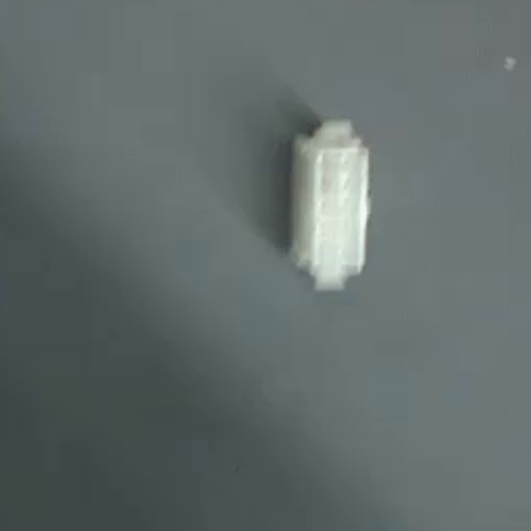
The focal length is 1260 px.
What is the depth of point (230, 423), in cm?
26.7
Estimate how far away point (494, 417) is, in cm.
26.7
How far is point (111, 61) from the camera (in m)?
0.25
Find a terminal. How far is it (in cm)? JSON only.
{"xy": [332, 207], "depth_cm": 24.1}
